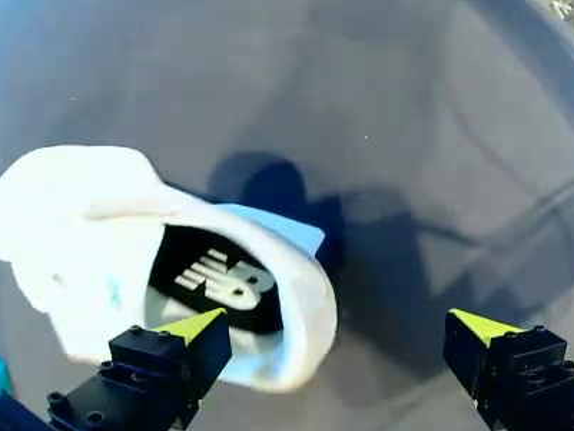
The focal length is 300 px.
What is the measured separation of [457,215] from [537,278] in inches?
4.89

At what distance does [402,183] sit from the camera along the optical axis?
219 millimetres

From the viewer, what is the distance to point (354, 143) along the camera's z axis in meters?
0.219

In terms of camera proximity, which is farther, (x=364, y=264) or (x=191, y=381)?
(x=364, y=264)

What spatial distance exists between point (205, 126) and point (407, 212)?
168 mm

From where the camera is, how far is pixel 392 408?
0.731ft

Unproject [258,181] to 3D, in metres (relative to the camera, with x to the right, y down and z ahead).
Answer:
(-0.021, -0.025, 0.220)

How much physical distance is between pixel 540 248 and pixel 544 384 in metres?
0.254

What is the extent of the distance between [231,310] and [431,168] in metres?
0.182

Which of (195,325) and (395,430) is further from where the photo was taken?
(395,430)

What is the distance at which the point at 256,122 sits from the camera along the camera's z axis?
0.219 metres

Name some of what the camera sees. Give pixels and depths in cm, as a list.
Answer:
- shoe (155, 244): 12.7 cm

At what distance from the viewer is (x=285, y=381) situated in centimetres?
11.8

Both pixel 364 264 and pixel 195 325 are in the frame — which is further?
pixel 364 264

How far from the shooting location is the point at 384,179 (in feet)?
0.719

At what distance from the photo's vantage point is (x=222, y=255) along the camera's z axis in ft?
0.598

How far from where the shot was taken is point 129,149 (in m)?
0.215

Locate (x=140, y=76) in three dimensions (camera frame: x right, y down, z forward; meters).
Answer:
(-0.130, -0.114, 0.219)
